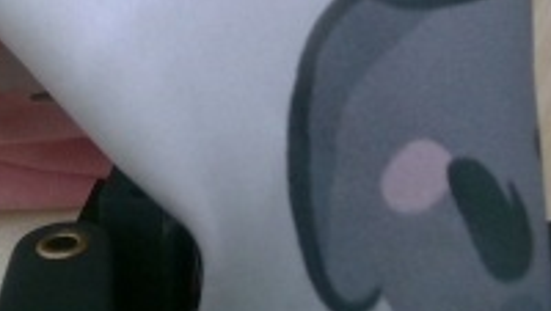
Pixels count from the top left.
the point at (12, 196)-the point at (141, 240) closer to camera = the point at (141, 240)
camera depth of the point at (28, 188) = 134 millimetres
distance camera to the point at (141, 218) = 80 millimetres
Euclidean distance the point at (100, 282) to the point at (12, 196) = 79 millimetres
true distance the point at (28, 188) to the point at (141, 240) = 66 millimetres
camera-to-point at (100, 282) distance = 69 millimetres
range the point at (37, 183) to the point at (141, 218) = 64 millimetres
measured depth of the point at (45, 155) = 125 millimetres
